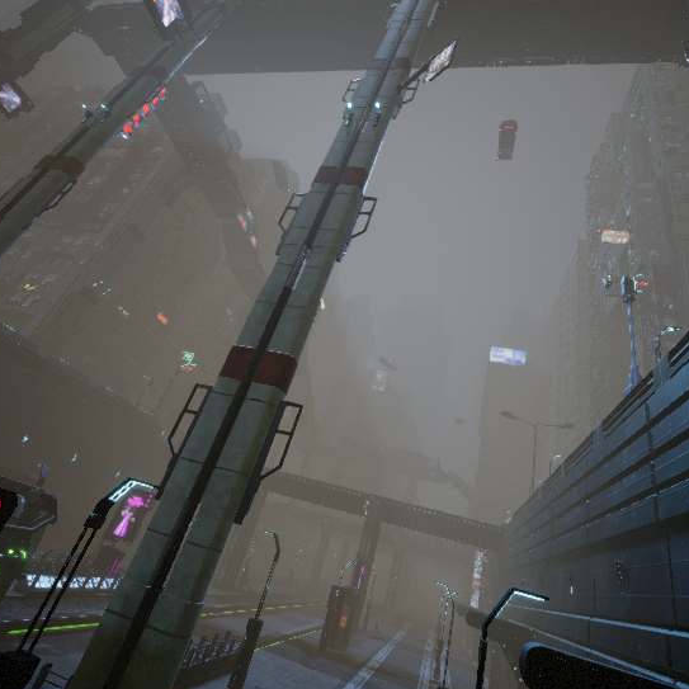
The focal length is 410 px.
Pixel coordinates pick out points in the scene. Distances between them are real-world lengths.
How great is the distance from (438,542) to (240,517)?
6902 centimetres

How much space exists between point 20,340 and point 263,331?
102ft

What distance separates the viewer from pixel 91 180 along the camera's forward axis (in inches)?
2142

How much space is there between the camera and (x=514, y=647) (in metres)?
21.2

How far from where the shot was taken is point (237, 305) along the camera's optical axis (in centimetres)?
7760

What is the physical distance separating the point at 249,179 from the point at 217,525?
74978 mm

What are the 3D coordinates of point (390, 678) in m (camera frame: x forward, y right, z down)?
(26.14, 2.98, 21.08)

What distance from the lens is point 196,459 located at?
449 inches

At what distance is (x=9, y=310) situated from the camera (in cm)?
4627

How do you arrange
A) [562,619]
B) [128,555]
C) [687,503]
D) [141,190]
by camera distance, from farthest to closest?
[141,190], [128,555], [562,619], [687,503]

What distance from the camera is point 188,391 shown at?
223 feet

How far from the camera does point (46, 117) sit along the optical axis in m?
68.5

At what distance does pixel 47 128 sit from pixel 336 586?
250 feet

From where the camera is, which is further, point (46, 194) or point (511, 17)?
point (511, 17)

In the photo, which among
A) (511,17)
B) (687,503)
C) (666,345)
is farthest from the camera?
(666,345)

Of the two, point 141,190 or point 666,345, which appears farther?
point 141,190

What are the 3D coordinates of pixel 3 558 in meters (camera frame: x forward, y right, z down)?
(16.53, -12.99, 8.16)

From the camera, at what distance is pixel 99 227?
51.1 metres

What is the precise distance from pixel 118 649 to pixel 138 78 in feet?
94.2

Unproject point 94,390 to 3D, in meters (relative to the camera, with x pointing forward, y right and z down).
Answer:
(40.63, -23.89, 4.29)

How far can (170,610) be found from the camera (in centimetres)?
962

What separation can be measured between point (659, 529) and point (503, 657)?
26.6 m

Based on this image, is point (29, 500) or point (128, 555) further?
point (128, 555)
